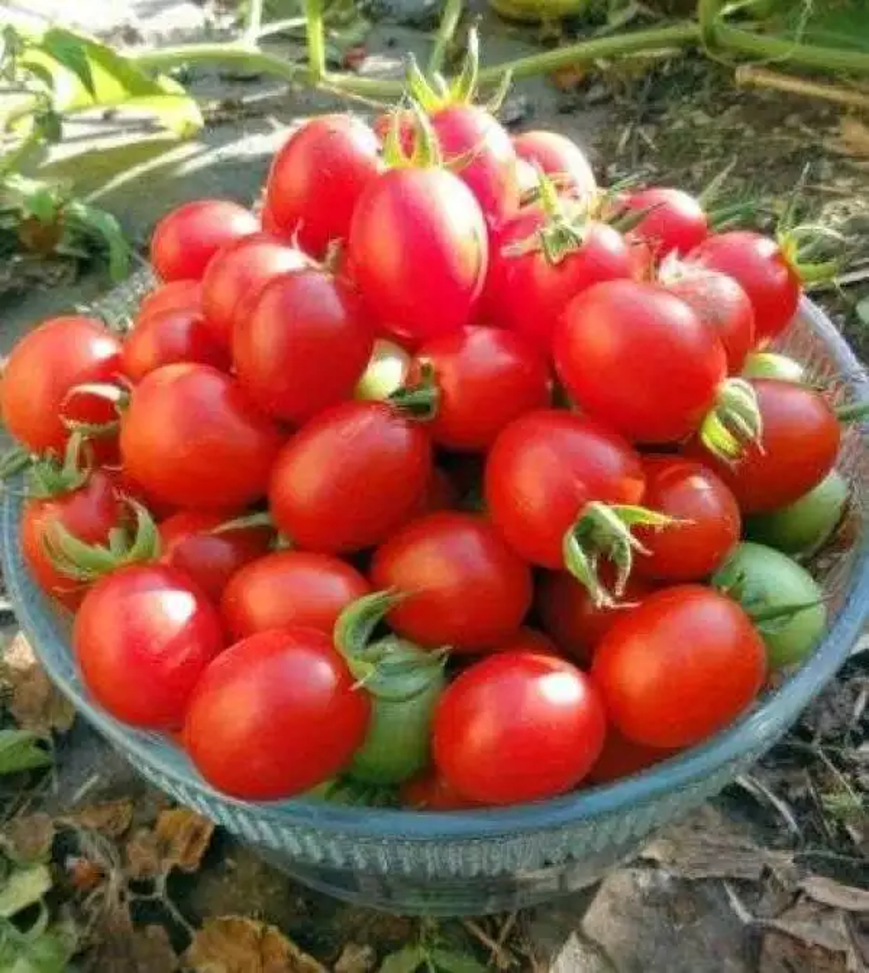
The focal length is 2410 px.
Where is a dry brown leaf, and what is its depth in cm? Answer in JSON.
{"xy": [245, 949], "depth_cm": 58.5}
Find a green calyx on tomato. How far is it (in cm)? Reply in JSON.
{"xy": [607, 545], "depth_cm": 47.8}
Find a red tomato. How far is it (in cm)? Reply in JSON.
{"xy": [275, 715], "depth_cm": 47.0}
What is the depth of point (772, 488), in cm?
51.5
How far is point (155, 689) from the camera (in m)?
0.48
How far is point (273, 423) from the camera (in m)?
0.51
